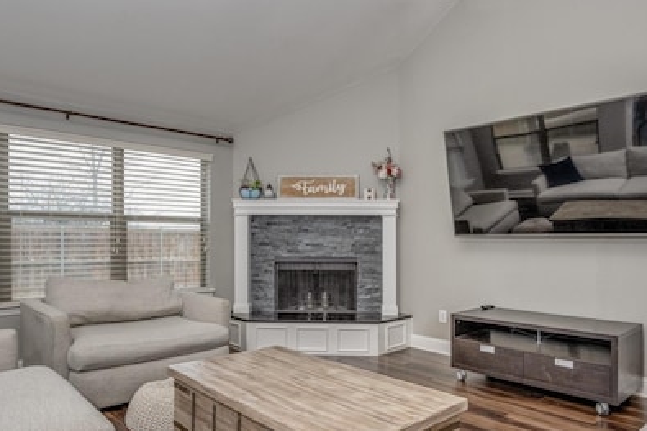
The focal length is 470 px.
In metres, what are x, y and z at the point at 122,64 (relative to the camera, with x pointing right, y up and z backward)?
(-1.48, 1.10, -3.59)

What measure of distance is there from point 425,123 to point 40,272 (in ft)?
11.5

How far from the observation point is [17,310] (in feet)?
11.9

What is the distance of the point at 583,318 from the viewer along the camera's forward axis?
327 centimetres

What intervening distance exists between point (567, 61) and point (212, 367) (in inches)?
126

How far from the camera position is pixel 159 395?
251 cm

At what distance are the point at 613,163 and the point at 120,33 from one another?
3351 mm

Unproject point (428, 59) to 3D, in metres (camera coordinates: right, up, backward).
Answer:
(0.97, 1.42, -4.42)

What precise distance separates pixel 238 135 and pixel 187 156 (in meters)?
0.60

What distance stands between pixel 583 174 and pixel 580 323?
1006 millimetres

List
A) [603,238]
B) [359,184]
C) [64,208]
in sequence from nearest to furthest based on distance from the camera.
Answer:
[603,238] < [64,208] < [359,184]

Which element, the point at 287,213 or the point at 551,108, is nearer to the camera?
the point at 551,108

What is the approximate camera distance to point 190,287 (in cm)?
465

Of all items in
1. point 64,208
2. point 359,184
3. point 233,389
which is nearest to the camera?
point 233,389

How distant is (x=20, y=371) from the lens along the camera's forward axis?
7.38 feet

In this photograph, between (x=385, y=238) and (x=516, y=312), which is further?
(x=385, y=238)

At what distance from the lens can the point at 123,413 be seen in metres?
2.87

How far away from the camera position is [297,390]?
6.37 ft

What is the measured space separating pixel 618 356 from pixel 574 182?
1.18 metres

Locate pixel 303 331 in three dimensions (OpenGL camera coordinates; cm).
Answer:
(-17, -104, -414)

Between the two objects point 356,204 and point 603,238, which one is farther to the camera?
point 356,204

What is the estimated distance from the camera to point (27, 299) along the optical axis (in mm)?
3641

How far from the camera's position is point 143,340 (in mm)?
3056
